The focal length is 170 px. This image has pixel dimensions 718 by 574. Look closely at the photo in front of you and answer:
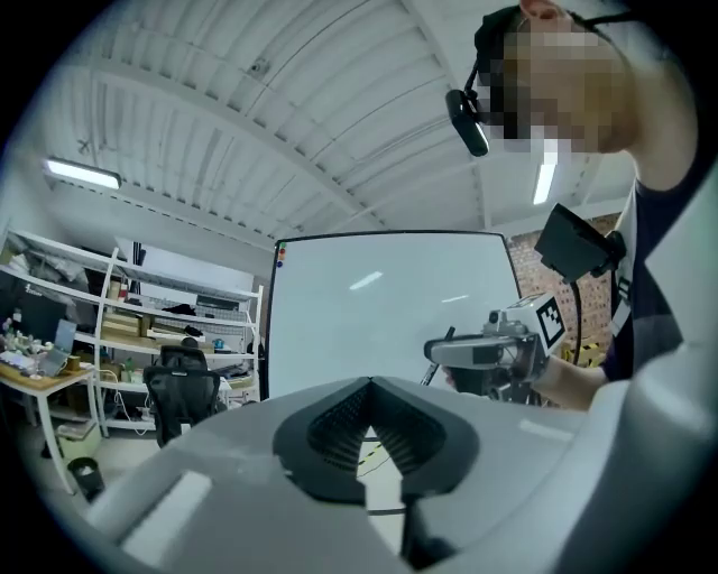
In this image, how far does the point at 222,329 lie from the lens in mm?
2686

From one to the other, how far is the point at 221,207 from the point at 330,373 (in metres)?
2.490

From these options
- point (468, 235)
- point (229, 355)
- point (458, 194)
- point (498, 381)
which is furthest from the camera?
point (458, 194)

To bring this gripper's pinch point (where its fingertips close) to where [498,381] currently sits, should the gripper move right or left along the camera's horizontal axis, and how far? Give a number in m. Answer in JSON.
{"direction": "right", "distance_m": 0.171}

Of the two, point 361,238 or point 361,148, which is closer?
point 361,238

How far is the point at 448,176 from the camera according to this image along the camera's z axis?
5.165ft

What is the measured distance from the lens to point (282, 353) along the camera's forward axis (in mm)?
624

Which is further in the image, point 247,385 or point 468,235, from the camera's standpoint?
point 247,385

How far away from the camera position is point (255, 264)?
269.5cm

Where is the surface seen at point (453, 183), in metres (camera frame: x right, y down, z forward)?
(1.041, -1.253, 1.658)

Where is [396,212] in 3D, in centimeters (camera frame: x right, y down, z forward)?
(43.8, -106.8, 218.0)

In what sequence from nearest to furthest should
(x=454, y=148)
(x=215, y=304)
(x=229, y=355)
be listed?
(x=454, y=148) < (x=229, y=355) < (x=215, y=304)

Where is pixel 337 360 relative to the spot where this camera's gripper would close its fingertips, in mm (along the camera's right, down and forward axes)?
(-112, 214, 505)

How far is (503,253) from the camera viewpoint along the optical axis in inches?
27.73

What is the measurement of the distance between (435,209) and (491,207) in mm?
811

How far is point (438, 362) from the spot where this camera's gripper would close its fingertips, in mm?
124

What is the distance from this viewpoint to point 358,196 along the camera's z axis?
1.879 metres

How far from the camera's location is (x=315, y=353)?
0.624 metres

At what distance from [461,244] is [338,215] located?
6.029 ft

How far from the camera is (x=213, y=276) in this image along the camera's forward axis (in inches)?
130.06

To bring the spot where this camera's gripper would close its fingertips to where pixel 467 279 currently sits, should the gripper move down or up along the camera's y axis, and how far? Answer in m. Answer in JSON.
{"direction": "up", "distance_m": 0.100}

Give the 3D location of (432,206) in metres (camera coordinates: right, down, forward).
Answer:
(0.914, -1.127, 2.064)

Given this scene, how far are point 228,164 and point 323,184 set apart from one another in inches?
40.31

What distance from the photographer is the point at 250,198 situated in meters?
1.683

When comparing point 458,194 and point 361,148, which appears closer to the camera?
point 361,148

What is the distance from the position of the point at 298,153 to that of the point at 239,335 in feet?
11.077

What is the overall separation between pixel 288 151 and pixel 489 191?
83.21 inches
